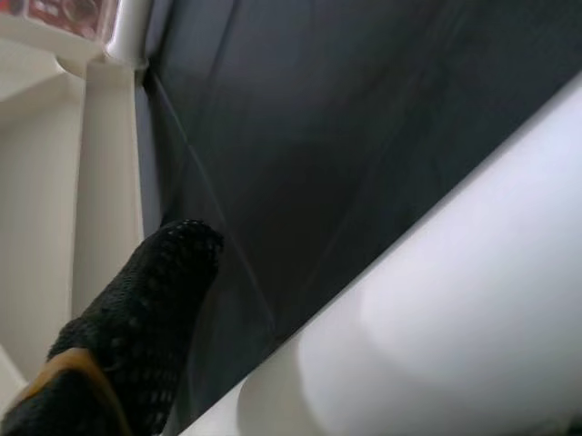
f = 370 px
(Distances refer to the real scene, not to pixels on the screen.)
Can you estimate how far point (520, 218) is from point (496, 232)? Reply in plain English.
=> 0.5 cm or so.
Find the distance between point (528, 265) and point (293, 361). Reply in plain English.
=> 5.1 cm or so.
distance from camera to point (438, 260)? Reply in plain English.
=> I'd estimate 7.5 cm.
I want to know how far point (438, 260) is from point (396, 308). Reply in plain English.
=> Best guess: 1.3 cm.
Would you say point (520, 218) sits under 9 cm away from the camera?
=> Yes.
